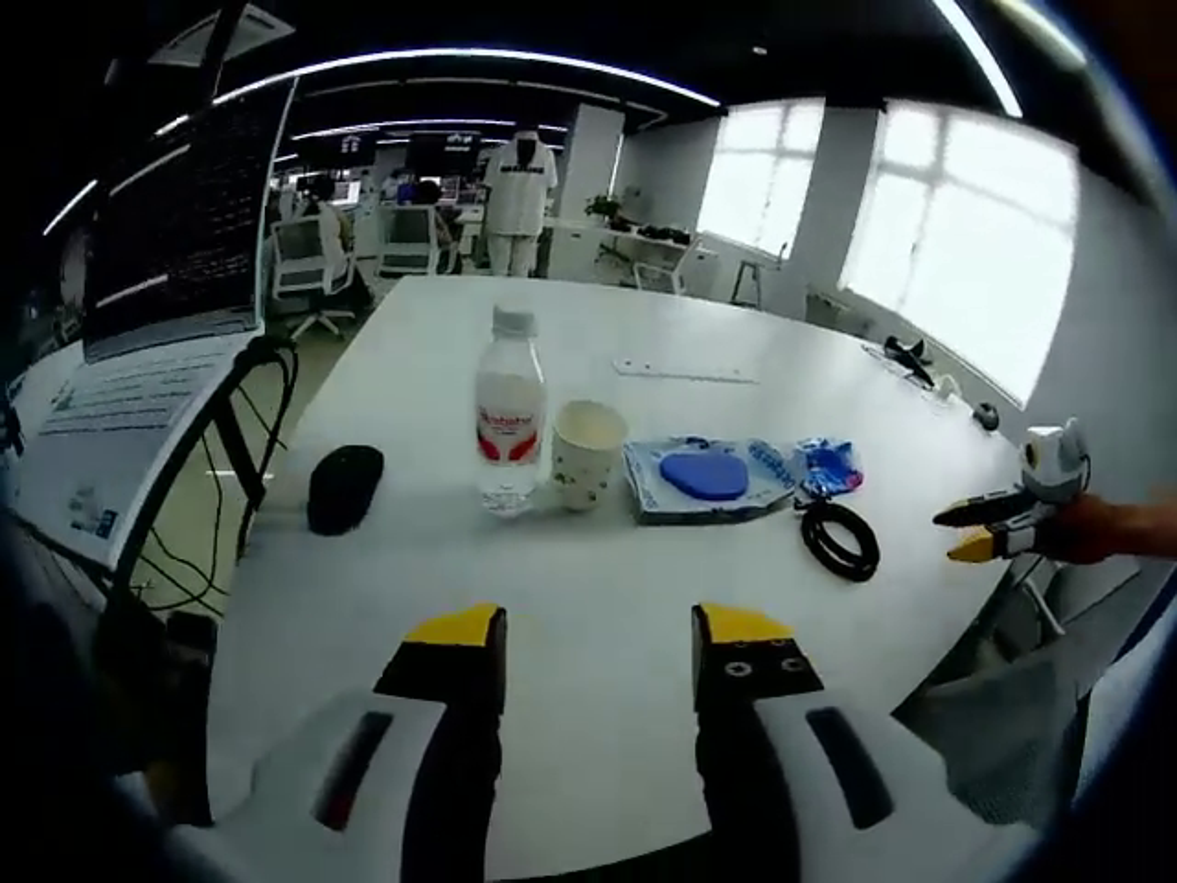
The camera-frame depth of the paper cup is 13.1 inches.
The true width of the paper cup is 2.0 inches.
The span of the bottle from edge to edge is 1.9 inches.
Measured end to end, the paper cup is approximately 3.8 inches.
